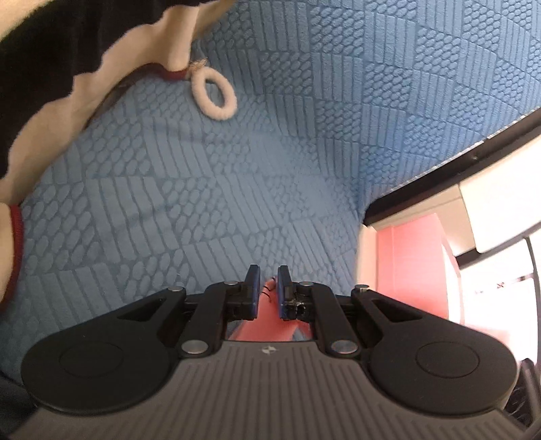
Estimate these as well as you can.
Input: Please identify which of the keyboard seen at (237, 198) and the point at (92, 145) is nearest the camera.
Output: I'd need a view that shows the keyboard, and this one doesn't.
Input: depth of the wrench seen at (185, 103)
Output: I can't see the wrench here.
Input: Is the blue quilted textured bedcover seen at (287, 152) farther from the camera than the point at (308, 9), or is it the other way around?
Output: The blue quilted textured bedcover seen at (287, 152), it's more distant.
Input: From this vantage point, how far off is the point at (410, 293)?
Output: Approximately 347 mm.
